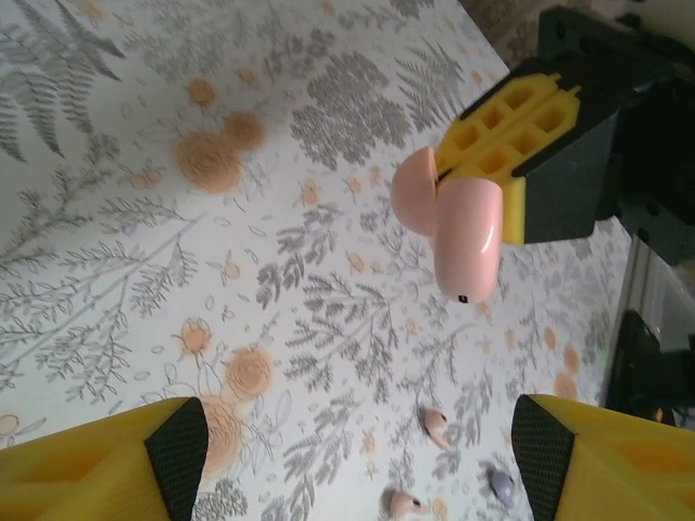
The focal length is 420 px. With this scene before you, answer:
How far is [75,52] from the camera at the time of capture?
25.9cm

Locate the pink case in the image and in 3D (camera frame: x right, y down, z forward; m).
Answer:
(466,234), at (0.035, -0.008, 0.127)

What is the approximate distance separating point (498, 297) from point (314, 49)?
292 millimetres

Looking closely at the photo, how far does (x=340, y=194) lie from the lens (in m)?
0.343

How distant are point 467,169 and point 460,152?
0.036 ft

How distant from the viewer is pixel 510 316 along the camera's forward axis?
41.6 cm

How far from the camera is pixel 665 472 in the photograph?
0.065 metres

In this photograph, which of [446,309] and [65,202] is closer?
[65,202]

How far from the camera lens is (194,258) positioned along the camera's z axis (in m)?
0.260

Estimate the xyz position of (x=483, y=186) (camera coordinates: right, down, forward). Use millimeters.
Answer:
(40, -23, 128)

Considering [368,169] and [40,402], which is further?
[368,169]

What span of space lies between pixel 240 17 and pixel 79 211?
21.4cm

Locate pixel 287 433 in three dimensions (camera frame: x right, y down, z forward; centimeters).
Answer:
(-3.9, 10.5, 25.7)

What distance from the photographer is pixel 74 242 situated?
22.6 cm

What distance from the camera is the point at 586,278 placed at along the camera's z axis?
0.528 meters

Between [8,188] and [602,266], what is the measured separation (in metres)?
0.619

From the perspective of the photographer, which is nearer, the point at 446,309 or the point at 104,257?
the point at 104,257

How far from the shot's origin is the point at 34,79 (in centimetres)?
24.1
